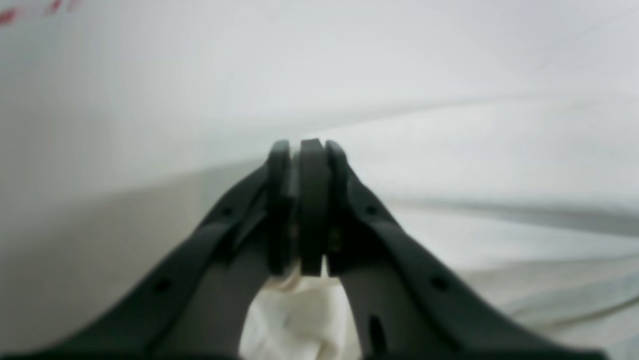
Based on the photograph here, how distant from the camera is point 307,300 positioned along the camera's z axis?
17.5 cm

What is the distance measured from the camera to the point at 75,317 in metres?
0.196

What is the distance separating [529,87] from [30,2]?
35.2 centimetres

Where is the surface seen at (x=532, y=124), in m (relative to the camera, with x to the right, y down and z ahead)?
(0.116, -0.030, 0.178)

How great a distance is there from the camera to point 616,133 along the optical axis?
170 mm

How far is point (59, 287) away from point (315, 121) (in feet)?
0.659

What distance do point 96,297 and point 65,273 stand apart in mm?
30

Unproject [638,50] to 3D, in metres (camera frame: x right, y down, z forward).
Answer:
(0.172, -0.070, 0.176)

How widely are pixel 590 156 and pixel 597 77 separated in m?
0.044

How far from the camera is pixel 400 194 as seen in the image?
0.181 metres

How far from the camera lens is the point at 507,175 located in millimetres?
175

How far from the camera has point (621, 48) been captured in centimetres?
17.7

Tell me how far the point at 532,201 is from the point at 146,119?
23.9cm

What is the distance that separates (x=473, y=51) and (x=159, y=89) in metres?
0.200

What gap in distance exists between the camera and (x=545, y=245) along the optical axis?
0.171 m

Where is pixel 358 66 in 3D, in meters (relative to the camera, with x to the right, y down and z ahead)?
(0.024, -0.070, 0.197)

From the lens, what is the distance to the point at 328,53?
0.200 meters

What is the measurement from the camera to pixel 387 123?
0.188m
